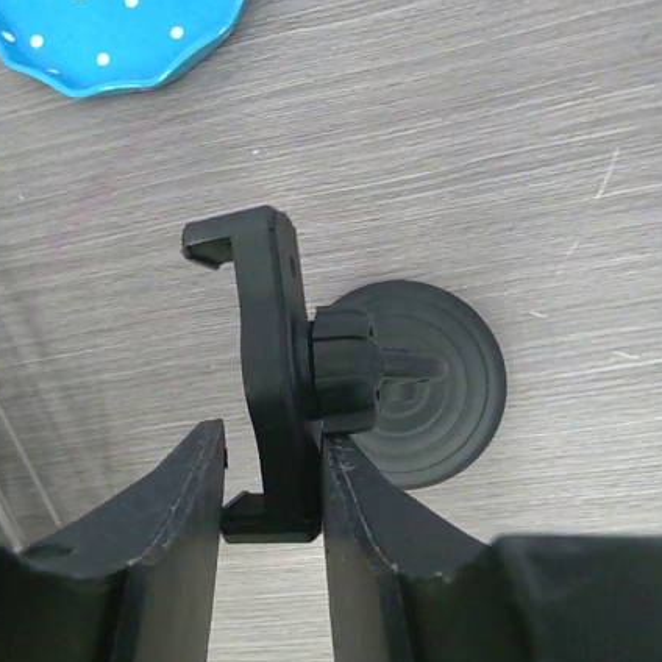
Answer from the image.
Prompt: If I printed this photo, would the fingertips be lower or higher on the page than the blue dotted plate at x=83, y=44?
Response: lower

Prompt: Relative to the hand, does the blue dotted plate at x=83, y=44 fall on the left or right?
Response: left

